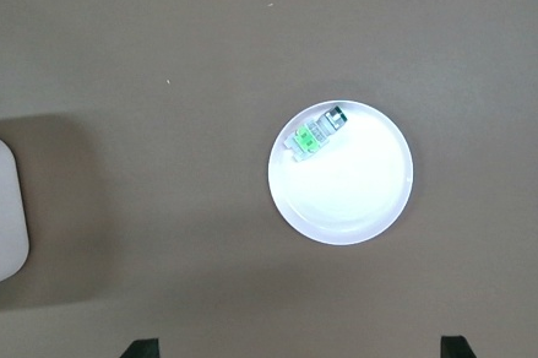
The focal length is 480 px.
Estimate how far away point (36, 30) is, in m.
0.627
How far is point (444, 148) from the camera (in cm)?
61.6
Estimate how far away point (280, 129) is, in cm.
62.3
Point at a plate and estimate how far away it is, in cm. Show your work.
Position in the image: (342, 195)
Endpoints: (269, 172), (412, 172)
Size in the image = 412 − 269 = 143 px
Physical size ≈ 18.4 cm
Distance from the camera = focal length × physical size ÷ size in the image = 480 × 18.4 ÷ 143 = 61.8 cm
